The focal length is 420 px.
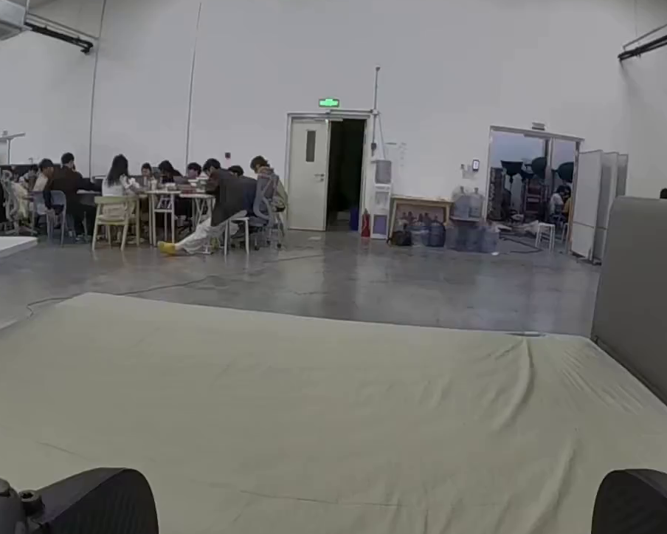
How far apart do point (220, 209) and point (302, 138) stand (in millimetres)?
2784

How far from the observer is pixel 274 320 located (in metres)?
1.418

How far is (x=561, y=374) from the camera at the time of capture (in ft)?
3.314

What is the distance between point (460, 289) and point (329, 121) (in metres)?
4.182

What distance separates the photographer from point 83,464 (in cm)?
60.6

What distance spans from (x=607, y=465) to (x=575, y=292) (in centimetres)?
419.2

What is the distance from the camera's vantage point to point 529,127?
6388mm

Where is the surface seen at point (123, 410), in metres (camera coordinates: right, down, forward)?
(-0.451, 0.299, 0.793)

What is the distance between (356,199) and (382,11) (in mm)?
3412

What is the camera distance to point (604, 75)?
589.7 cm

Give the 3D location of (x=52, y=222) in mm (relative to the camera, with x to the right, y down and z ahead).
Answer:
(-4329, -684, 5553)

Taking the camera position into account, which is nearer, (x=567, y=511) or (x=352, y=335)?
(x=567, y=511)

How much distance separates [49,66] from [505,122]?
9705 mm

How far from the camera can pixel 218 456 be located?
0.679m

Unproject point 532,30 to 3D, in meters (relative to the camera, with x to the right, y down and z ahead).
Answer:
(3.365, -4.152, 6.001)

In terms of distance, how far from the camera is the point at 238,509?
0.558 metres

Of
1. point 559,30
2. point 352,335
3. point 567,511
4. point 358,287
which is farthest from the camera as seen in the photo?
point 559,30

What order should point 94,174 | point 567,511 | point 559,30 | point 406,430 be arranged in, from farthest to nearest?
point 94,174, point 559,30, point 406,430, point 567,511

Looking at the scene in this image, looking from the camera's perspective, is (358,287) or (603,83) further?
(603,83)

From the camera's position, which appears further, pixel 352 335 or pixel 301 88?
pixel 301 88

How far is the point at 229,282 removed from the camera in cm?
391.5

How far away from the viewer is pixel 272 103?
275.24 inches

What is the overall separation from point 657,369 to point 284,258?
4.546 m
